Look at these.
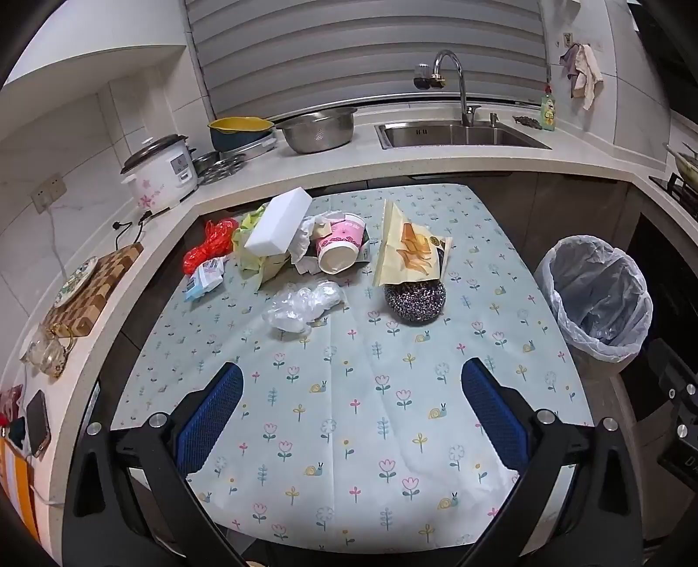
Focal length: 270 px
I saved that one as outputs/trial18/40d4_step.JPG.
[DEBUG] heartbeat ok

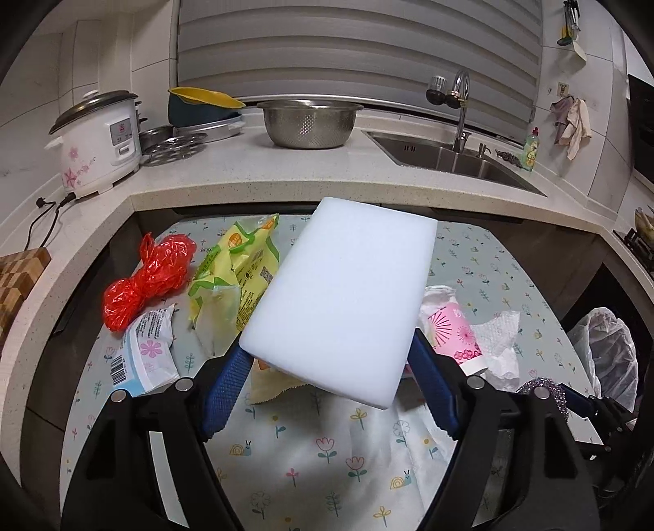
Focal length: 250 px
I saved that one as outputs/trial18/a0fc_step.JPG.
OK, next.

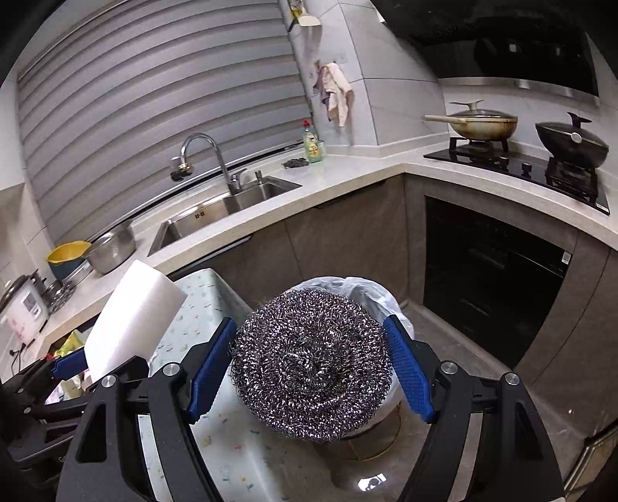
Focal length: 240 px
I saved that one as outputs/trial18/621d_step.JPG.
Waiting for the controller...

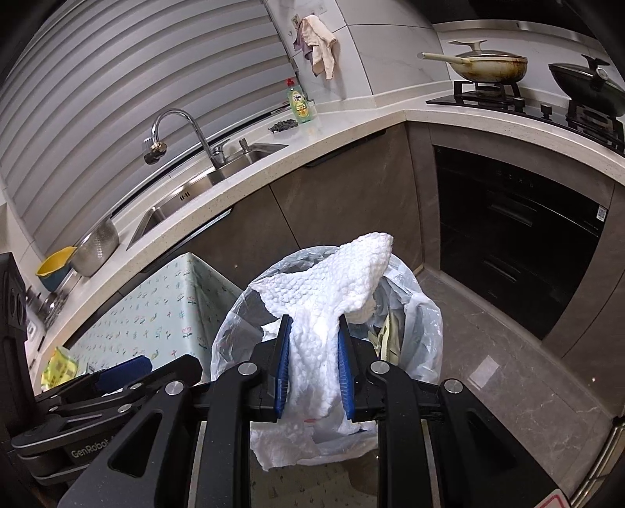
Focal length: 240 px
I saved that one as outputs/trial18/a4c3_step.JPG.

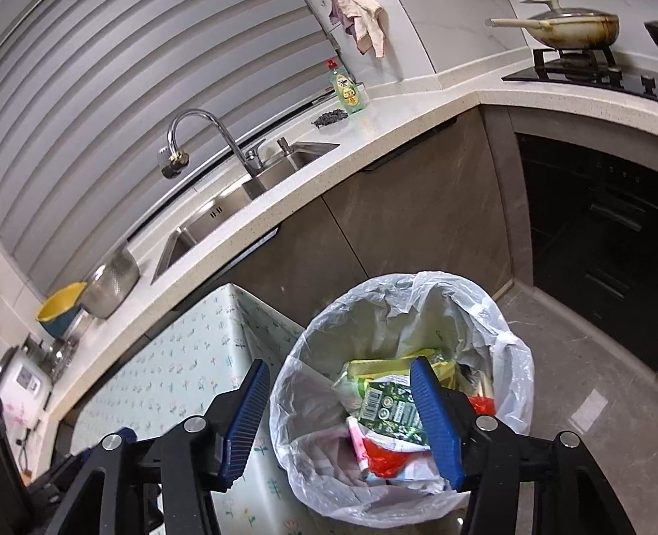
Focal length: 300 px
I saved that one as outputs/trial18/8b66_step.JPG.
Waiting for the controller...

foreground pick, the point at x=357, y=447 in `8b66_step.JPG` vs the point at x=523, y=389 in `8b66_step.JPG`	the point at x=523, y=389 in `8b66_step.JPG`
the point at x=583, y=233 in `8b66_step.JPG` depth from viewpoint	57.9 centimeters
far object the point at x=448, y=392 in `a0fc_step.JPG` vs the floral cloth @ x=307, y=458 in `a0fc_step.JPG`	the floral cloth @ x=307, y=458 in `a0fc_step.JPG`
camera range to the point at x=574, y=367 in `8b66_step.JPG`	69.7 centimeters
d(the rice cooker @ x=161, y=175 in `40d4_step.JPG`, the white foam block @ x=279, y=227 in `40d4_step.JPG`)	62.3 centimeters
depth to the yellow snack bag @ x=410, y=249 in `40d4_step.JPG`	32.2 centimeters
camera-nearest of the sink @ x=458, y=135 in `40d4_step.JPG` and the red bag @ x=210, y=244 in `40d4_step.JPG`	the red bag
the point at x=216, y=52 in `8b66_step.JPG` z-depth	86.1 centimeters
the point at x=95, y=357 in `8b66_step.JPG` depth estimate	54.8 centimeters
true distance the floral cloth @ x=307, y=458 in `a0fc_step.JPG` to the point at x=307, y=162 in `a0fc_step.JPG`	48.8 centimeters
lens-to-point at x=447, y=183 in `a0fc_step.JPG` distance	46.6 centimeters
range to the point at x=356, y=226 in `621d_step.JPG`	84.1 centimeters
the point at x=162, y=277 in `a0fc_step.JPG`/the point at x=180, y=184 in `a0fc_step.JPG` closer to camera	the point at x=162, y=277 in `a0fc_step.JPG`
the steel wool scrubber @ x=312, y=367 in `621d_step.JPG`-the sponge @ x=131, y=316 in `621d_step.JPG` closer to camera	the steel wool scrubber
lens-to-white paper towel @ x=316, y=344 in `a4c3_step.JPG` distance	10.7 centimeters
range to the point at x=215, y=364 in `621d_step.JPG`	8.3 centimeters
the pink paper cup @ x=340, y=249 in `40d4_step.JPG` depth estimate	36.1 centimeters
